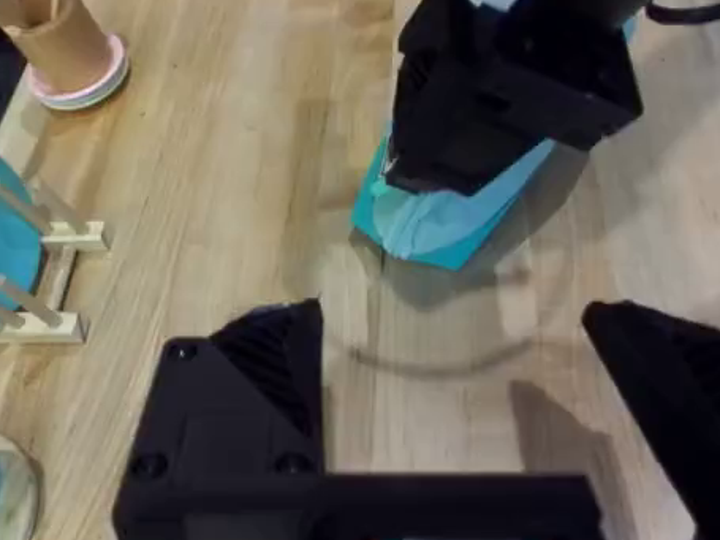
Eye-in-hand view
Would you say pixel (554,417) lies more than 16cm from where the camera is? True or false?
true
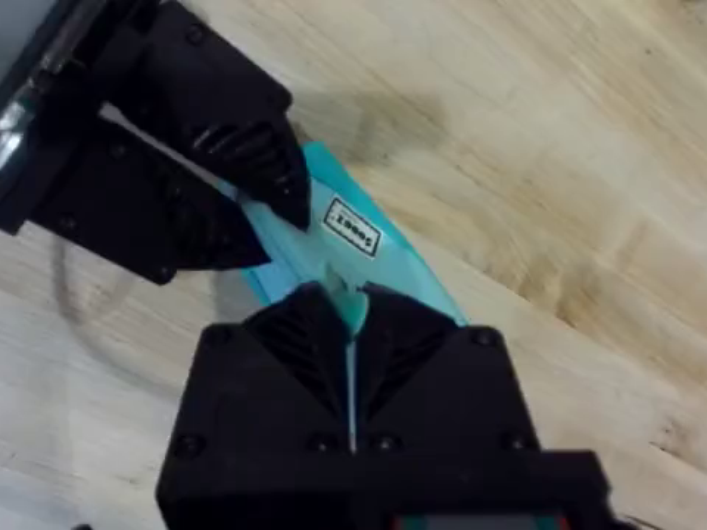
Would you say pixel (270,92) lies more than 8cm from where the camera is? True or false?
true
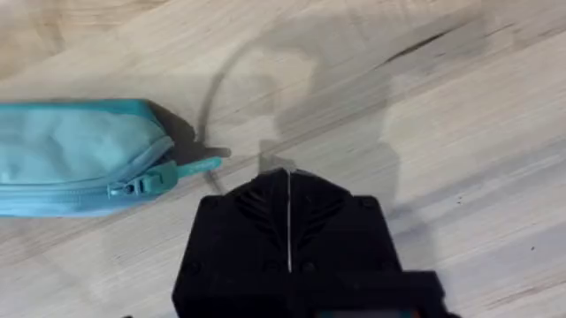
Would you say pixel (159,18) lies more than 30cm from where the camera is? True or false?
false
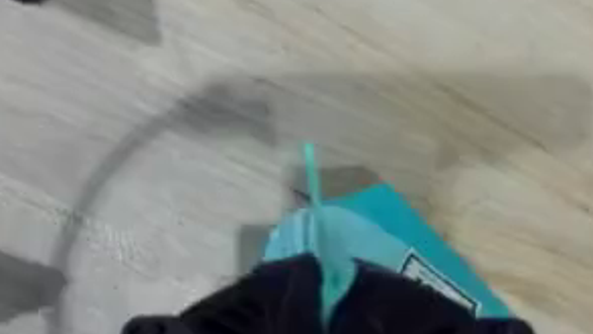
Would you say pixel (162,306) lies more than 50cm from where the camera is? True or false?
false
